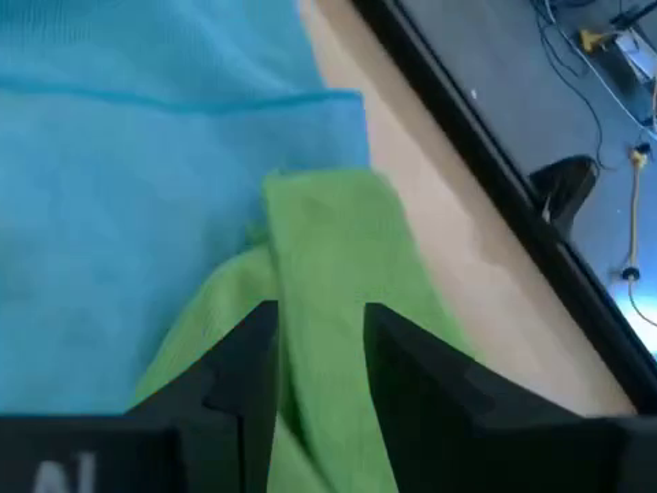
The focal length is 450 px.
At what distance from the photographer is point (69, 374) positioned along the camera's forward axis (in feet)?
0.47

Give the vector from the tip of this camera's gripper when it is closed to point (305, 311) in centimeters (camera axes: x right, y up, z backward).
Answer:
(-0.9, -0.7, -6.2)

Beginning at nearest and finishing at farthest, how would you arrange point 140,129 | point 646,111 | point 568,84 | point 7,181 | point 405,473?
point 405,473, point 7,181, point 140,129, point 568,84, point 646,111

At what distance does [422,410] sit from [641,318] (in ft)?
8.19

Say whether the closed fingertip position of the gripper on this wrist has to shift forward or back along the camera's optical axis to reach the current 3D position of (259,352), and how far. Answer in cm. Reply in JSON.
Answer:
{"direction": "back", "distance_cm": 3.6}

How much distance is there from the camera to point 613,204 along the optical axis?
2.30m

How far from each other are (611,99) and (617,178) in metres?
0.55

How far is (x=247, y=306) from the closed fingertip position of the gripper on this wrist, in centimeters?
6.5

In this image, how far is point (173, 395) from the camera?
59 mm

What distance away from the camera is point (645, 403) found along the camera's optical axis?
327 millimetres

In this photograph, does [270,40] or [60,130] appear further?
[270,40]

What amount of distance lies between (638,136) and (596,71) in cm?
44.2

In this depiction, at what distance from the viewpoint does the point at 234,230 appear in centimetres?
19.1

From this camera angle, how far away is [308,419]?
0.16 m

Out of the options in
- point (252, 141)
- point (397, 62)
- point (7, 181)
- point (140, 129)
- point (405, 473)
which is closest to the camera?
point (405, 473)

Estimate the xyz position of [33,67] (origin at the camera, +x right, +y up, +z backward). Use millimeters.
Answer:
(-118, 72, -167)

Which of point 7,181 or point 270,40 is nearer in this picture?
point 7,181

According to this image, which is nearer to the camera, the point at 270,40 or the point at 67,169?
the point at 67,169

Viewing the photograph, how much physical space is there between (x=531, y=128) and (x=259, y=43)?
2156mm

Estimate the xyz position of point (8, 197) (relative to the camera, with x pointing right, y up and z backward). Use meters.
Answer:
(-0.114, 0.017, -0.147)

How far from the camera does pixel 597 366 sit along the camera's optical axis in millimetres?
320

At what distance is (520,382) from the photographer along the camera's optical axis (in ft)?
0.90

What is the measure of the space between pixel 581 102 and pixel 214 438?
2846mm

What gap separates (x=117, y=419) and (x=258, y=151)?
184mm

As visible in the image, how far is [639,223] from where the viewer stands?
7.828 feet

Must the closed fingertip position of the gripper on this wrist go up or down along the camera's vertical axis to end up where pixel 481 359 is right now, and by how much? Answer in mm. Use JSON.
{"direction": "down", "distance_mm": 46}

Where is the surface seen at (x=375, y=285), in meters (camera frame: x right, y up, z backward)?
(0.019, -0.016, -0.188)
